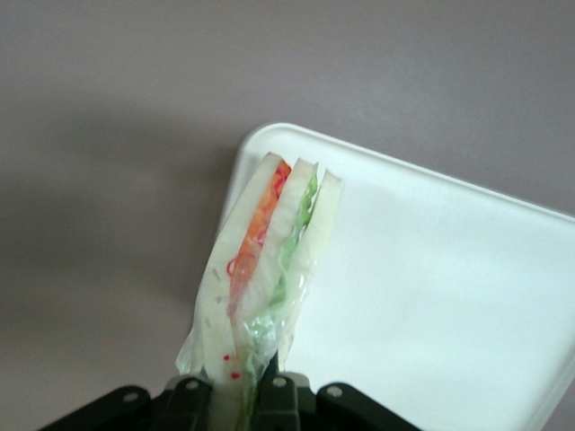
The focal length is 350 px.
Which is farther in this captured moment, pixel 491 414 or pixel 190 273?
pixel 491 414

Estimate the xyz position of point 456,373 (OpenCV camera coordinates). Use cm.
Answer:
(17.9, 16.4, 37.1)

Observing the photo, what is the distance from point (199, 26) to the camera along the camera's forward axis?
0.898 ft

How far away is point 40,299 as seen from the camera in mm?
323

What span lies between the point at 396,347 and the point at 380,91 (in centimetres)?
25.0

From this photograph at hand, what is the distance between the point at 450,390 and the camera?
0.376 metres

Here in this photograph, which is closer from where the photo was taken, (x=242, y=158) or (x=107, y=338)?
(x=242, y=158)

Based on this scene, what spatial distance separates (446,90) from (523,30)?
0.078 m

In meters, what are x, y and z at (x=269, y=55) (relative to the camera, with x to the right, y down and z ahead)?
(-0.016, -0.134, 0.282)

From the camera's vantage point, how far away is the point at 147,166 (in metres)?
0.298

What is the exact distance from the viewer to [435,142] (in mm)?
308

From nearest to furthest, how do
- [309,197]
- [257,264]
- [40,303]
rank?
[257,264] < [309,197] < [40,303]

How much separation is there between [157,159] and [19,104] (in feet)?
0.379

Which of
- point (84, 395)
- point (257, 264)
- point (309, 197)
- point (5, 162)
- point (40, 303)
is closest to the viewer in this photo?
point (257, 264)

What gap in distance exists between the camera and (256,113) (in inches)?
11.52

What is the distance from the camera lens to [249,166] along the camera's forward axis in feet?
0.982

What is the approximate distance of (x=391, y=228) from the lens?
0.323 meters

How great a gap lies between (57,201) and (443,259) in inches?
14.07

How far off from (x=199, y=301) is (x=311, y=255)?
0.161 feet

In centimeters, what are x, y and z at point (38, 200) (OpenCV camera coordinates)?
(-21.9, -1.7, 30.1)

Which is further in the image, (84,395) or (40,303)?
(84,395)

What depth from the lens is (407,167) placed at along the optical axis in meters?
0.311

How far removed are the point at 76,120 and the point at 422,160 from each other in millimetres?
297
